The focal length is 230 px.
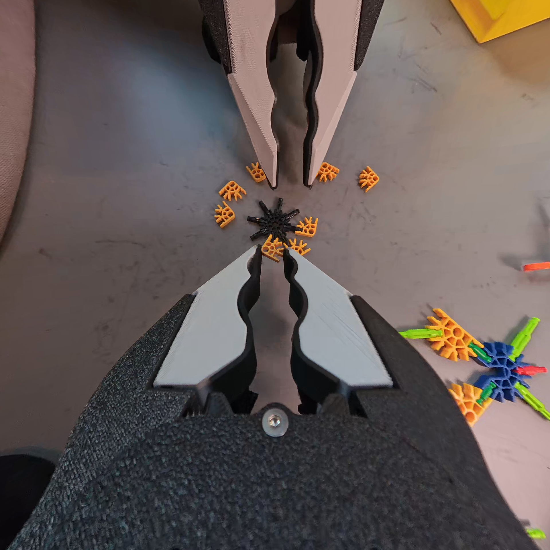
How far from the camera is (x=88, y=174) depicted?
17.3 cm

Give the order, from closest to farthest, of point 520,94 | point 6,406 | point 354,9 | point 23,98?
point 354,9 < point 6,406 < point 23,98 < point 520,94

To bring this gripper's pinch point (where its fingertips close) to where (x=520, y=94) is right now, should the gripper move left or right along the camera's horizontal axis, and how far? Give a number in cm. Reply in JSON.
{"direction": "right", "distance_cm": 20.7}

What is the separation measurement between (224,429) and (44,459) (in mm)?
179

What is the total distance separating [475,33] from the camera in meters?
0.20

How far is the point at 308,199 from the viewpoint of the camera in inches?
6.88

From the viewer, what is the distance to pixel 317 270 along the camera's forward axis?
112mm

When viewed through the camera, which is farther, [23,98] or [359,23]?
[23,98]

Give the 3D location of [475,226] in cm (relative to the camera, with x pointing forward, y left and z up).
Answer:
(17.5, -15.2, 3.7)

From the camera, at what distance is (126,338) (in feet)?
0.51

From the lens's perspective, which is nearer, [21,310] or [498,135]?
[21,310]

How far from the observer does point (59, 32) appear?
0.624 ft

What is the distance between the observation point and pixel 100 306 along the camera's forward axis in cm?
15.9

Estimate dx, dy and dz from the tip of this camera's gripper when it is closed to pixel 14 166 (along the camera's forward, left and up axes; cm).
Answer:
(1.1, 18.5, 6.3)

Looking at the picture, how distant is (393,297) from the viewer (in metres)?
0.17

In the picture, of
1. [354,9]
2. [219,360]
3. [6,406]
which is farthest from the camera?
[6,406]

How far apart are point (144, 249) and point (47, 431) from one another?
12.9 centimetres

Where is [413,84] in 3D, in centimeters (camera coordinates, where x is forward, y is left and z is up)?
(19.2, -11.5, 15.9)

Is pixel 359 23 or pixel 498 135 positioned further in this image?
pixel 498 135

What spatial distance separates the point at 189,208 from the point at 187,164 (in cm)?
3.5

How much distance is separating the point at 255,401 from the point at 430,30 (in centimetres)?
33.5

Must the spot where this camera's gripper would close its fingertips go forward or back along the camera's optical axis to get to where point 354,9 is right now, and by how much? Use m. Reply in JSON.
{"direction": "back", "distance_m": 0.039}

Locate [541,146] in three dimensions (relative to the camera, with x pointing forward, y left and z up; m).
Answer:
(0.187, -0.216, 0.104)

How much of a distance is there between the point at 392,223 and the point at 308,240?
6.5 centimetres

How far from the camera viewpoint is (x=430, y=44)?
0.653 ft

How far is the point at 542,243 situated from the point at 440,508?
22.8cm

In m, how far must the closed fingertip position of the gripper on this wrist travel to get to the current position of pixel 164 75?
0.18
